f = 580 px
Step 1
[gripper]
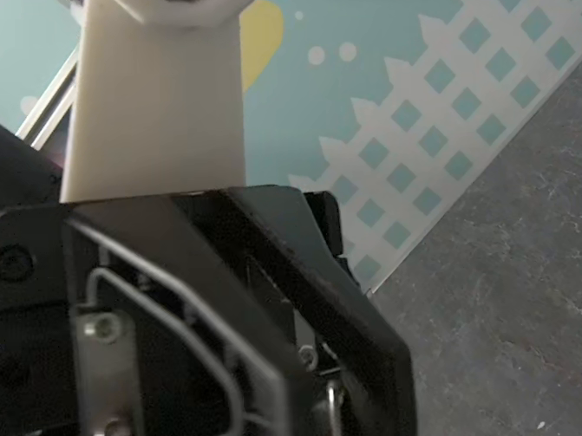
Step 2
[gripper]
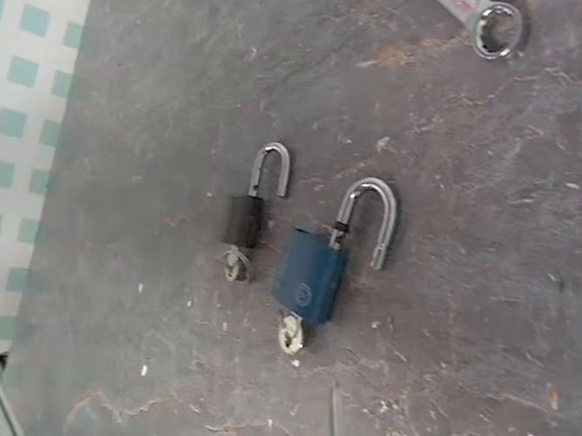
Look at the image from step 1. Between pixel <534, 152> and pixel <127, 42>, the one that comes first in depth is pixel <127, 42>.
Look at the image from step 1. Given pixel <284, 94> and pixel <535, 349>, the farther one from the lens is pixel <284, 94>.
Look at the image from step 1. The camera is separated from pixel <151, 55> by 15 cm.
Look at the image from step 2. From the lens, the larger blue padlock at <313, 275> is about 28 cm away.
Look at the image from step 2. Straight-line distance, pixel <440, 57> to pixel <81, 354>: 42 cm.
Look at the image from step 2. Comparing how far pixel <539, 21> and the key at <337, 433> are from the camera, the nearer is pixel <539, 21>.
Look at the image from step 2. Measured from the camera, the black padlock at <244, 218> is 34 cm away.
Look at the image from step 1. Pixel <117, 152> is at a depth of 15 cm.
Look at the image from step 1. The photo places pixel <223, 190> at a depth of 15 cm.
